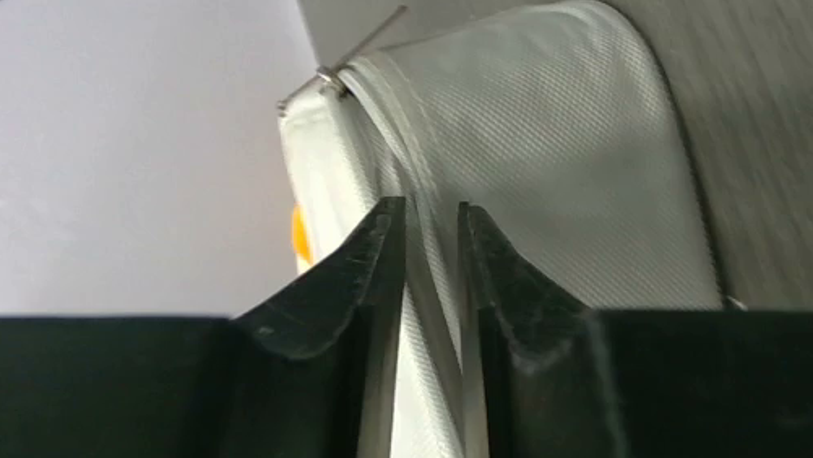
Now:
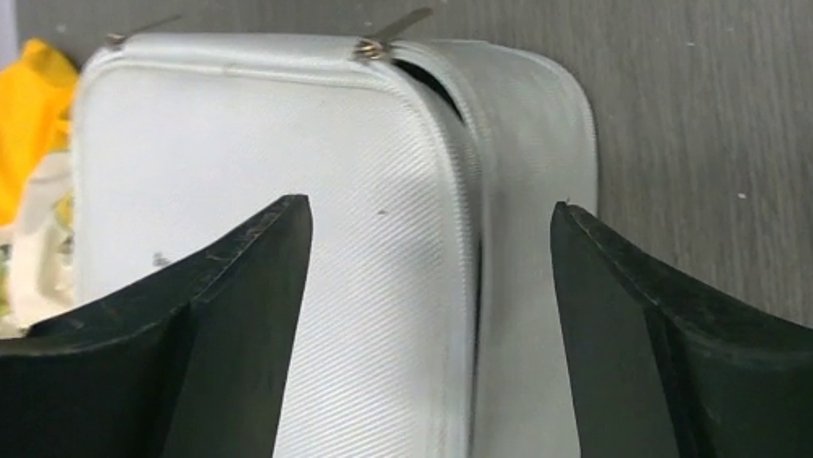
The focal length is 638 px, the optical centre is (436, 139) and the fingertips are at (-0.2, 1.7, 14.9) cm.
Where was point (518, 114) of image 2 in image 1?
[479, 100]
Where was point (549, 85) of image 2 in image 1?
[560, 42]
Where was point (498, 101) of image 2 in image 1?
[441, 96]
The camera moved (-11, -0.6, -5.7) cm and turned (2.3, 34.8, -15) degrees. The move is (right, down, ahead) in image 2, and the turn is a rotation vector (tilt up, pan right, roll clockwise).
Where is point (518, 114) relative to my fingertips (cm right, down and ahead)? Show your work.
Same point in image 1: (479, 100)
Lens distortion: small
Corrected for the turn = (479, 100) rotated by (-2.3, -34.8, 15) degrees = (66, 79)
Disparity in x = 66 - 518 = -452 px
Pixels from centre = 66 - 436 = -370 px
Depth = (focal length * move right - pixels from centre * move ahead) / disparity = (638 * (-11) - (-370) * (-5.7)) / (-452) = (-7018 - 2109) / (-452) = -9127 / (-452) = 20.2 cm
Right of the camera = (x - centre x) * depth / focal length = (518 - 436) * 20.2 / 638 = 2.6 cm
Down from the camera = (y - centre y) * depth / focal length = (114 - 139) * 20.2 / 638 = -0.8 cm
Offset = (right, down, depth) - fingertips = (2.6, -0.8, 20.2) - (-0.2, 1.7, 14.9) = (2.8, -2.5, 5.3) cm
Between the fingers? no
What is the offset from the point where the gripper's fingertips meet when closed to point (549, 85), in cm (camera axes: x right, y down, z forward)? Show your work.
Same point in image 1: (560, 42)
Lens distortion: small
Corrected for the turn = (560, 42) rotated by (-2.3, -34.8, 15) degrees = (180, 47)
Disparity in x = 180 - 549 = -369 px
Pixels from centre = 180 - 436 = -256 px
Depth = (focal length * move right - pixels from centre * move ahead) / disparity = (638 * (-11) - (-256) * (-5.7)) / (-369) = (-7018 - 1459.2) / (-369) = -8477.2 / (-369) = 23.0 cm
Right of the camera = (x - centre x) * depth / focal length = (549 - 436) * 23.0 / 638 = 4.1 cm
Down from the camera = (y - centre y) * depth / focal length = (85 - 139) * 23.0 / 638 = -1.9 cm
Offset = (right, down, depth) - fingertips = (4.1, -1.9, 23.0) - (-0.2, 1.7, 14.9) = (4.3, -3.6, 8.1) cm
Between the fingers? no
